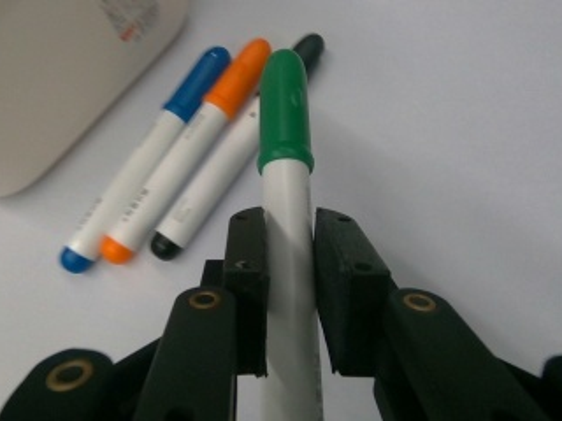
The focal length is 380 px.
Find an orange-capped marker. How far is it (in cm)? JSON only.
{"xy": [229, 93], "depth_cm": 19.1}
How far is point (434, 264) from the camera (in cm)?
16.5
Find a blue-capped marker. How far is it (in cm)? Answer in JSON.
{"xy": [81, 251], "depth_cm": 17.6}
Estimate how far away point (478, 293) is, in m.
0.16
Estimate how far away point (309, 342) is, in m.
0.09
